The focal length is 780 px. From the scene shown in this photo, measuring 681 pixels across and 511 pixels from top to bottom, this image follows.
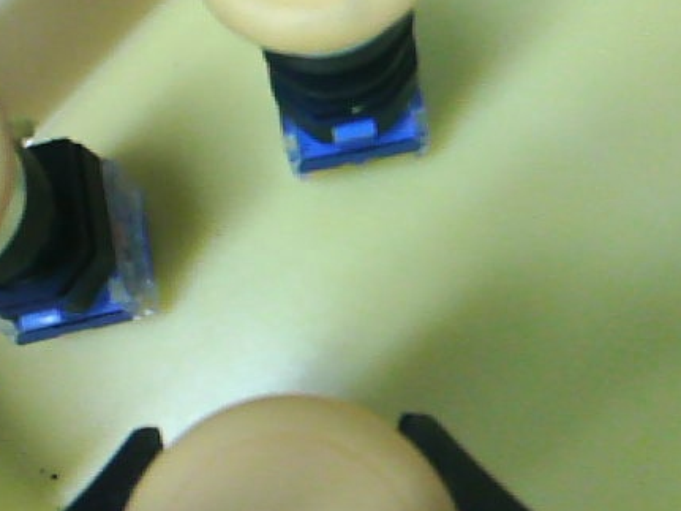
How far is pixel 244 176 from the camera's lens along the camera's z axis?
186 mm

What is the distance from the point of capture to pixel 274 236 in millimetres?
182

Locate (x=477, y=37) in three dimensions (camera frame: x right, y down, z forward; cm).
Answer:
(3.2, -5.1, 18.8)

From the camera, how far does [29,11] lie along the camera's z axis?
172mm

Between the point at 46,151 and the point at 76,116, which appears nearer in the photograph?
the point at 46,151

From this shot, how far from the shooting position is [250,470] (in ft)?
0.280

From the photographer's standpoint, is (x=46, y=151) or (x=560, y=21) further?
(x=560, y=21)

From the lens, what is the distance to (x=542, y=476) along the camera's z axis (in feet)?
0.554

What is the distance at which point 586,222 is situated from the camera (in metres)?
0.178

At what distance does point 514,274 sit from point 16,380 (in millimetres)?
119

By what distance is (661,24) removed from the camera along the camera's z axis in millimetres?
185

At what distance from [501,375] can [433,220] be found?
38 millimetres

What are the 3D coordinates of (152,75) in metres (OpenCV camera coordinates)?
(-0.047, -0.045, 0.192)

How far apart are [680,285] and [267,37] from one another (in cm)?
11.0

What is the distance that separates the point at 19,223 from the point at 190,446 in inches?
2.28

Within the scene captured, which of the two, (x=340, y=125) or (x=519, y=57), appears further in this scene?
(x=519, y=57)

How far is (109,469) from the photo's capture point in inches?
3.87

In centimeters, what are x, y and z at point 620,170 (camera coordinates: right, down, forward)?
(6.2, -1.9, 18.0)

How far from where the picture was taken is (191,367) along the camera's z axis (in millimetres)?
178

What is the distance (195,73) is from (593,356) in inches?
4.47

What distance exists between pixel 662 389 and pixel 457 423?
43 mm
